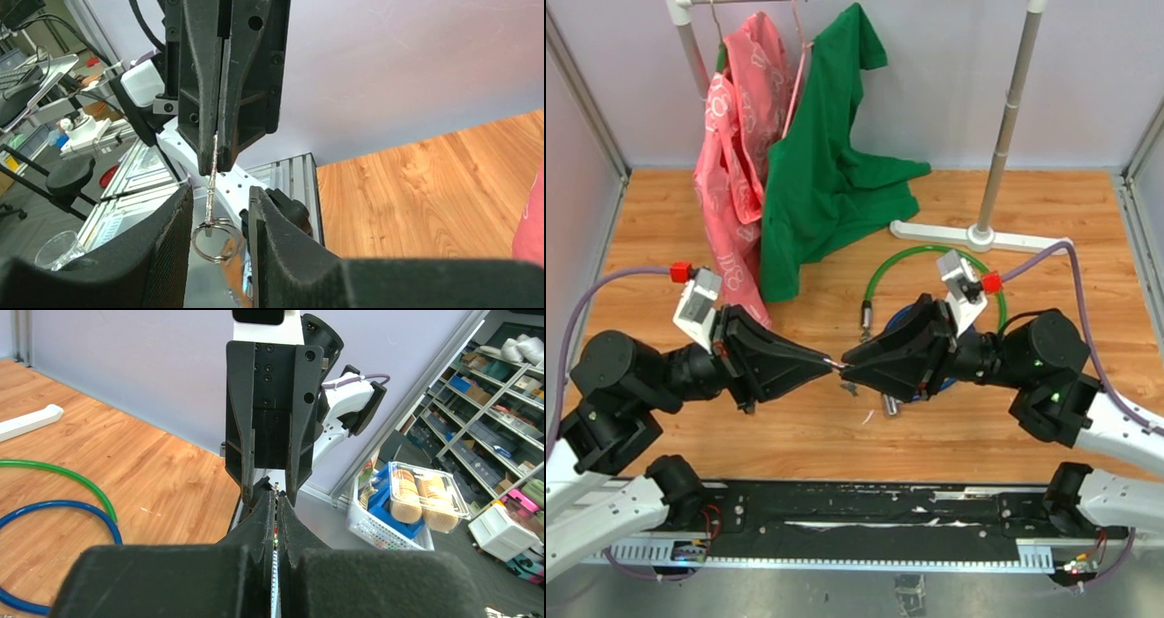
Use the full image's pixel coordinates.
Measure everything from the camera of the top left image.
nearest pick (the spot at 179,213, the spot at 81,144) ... The spot at 179,213
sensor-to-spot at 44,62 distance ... 66 cm
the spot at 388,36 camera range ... 69 cm
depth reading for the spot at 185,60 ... 21 cm
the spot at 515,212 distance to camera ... 55 cm
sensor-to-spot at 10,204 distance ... 313 cm
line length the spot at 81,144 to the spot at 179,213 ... 134 cm
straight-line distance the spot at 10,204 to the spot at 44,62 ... 318 cm
